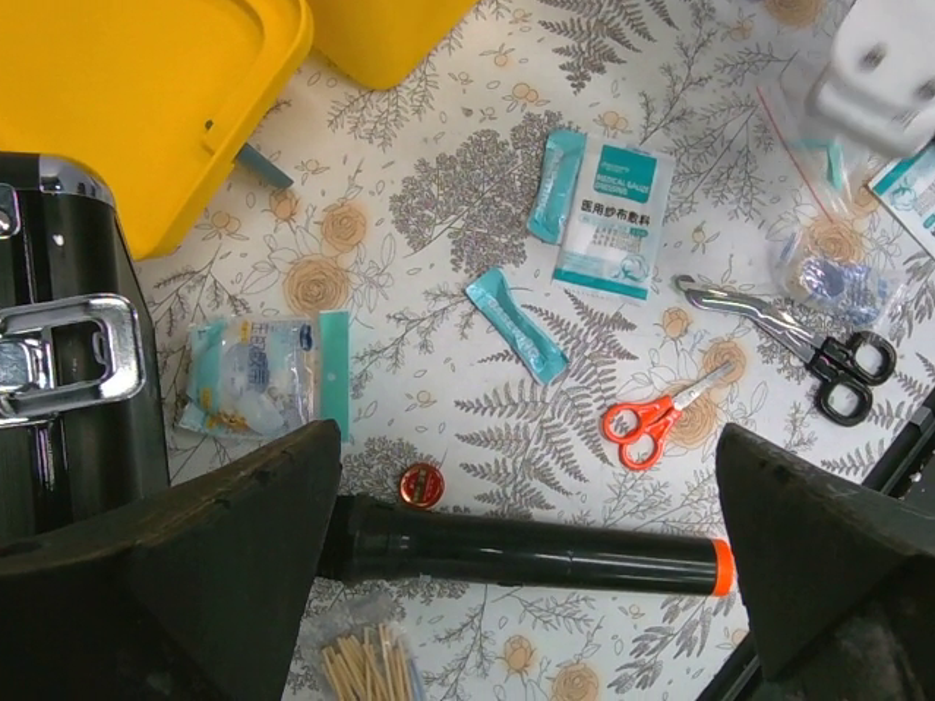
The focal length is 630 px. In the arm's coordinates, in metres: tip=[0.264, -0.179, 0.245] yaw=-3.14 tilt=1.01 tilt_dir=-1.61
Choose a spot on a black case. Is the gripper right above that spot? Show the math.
Black case: pixel (46, 378)
Going straight down, the gripper lands at: (502, 440)
Gap right in the picture ~ -0.112 m
Gap up in the picture ~ 0.013 m
Picture right, in the arm's axes = (cos(yaw), sin(yaw)) = (cos(-3.14), sin(-3.14)) = (-1.000, -0.002)
Picture up, in the arm's axes = (-sin(yaw), cos(yaw)) = (0.002, -1.000)
Move = gap right * picture right + gap up * picture up = -0.112 * (-1.000, -0.002) + 0.013 * (0.002, -1.000) = (0.112, -0.013) m
Target = tip + move = (0.264, -0.179) + (0.112, -0.013) = (0.376, -0.192) m
Distance to move = sqrt(0.112**2 + (-0.013)**2) = 0.113 m
Lined up (within 0.02 m)? 0.113 >= 0.02, so no
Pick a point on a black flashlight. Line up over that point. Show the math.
Black flashlight: pixel (524, 553)
Going straight down, the gripper lands at: (502, 440)
Gap right in the picture ~ 0.012 m
Gap up in the picture ~ -0.062 m
Picture right, in the arm's axes = (cos(yaw), sin(yaw)) = (cos(-3.14), sin(-3.14)) = (-1.000, -0.002)
Picture up, in the arm's axes = (-sin(yaw), cos(yaw)) = (0.002, -1.000)
Move = gap right * picture right + gap up * picture up = 0.012 * (-1.000, -0.002) + (-0.062) * (0.002, -1.000) = (-0.012, 0.062) m
Target = tip + move = (0.264, -0.179) + (-0.012, 0.062) = (0.252, -0.117) m
Distance to move = sqrt((-0.012)**2 + 0.062**2) = 0.063 m
Already lined up (within 0.02 m)? 0.063 >= 0.02, so no
